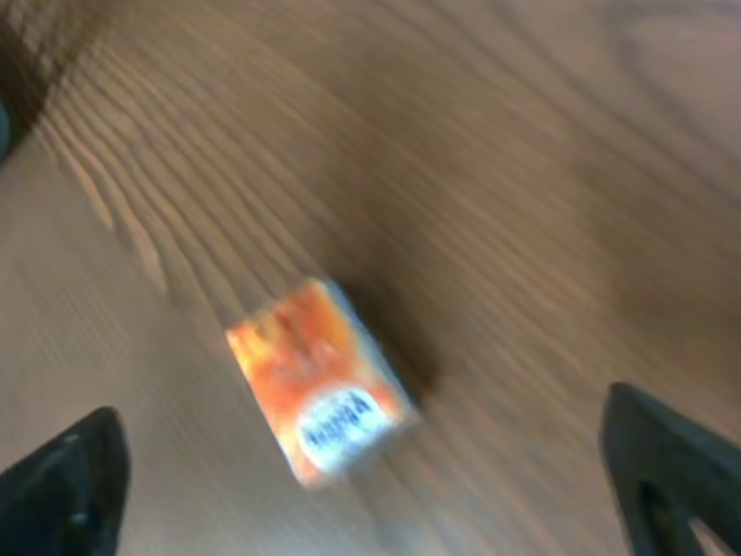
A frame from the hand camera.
**Question:** Is the yellow snack packet at (326,388)'s width under 5 in?
A) No B) Yes
**Answer:** B

**Question:** How far into the scene is the yellow snack packet at (326,388), counting from the camera?
A) 5.6 in B) 8.8 in
**Answer:** B

